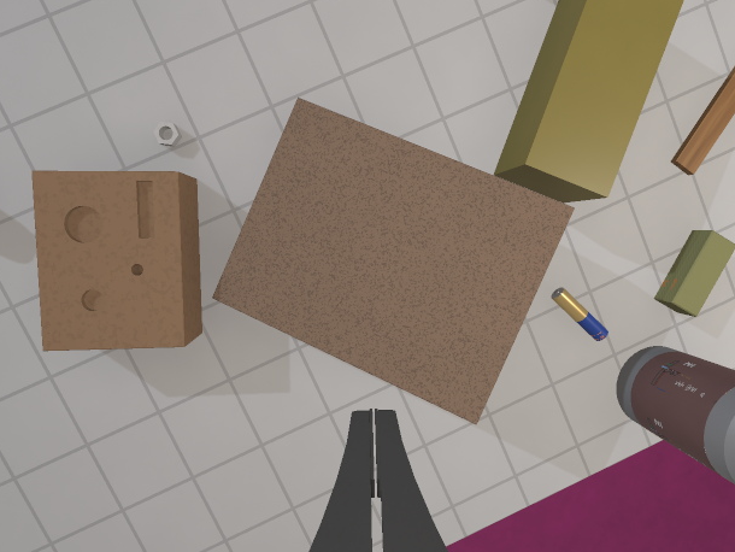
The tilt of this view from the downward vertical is 8 deg.
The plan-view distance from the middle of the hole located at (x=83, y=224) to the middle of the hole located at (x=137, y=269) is 4 cm.
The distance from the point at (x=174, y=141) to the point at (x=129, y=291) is 9 cm.
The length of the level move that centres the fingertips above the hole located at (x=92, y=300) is 14 cm.
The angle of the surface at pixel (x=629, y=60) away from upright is 90 deg.
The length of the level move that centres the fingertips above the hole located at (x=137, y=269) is 12 cm.
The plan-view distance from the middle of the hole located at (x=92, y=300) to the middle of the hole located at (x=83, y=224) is 4 cm.
